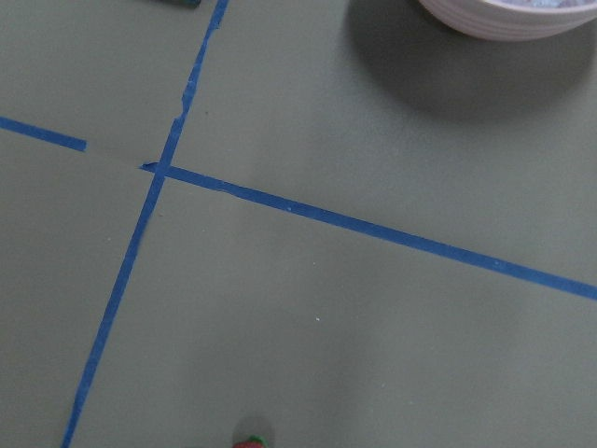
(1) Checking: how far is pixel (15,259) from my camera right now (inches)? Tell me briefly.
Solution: 13.9 inches or so.
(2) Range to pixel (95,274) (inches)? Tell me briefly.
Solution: Maybe 13.6 inches.
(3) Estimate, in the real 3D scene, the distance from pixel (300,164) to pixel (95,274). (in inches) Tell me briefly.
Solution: The distance is about 7.4 inches.
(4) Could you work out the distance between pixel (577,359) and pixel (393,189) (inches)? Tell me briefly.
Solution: That's roughly 7.2 inches.
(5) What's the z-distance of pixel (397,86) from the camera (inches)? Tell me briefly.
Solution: 13.9 inches or so.
